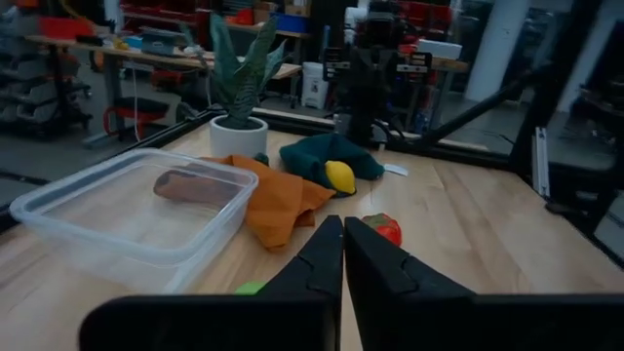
Would reaching the orange cloth near [287, 196] require the gripper fingertips to move farther than 0.1 metres in a straight line? Reply YES or NO. Answer: YES
As the image shows it, is the red toy tomato near [388, 224] left or right of the orange cloth near [287, 196]? Answer: right
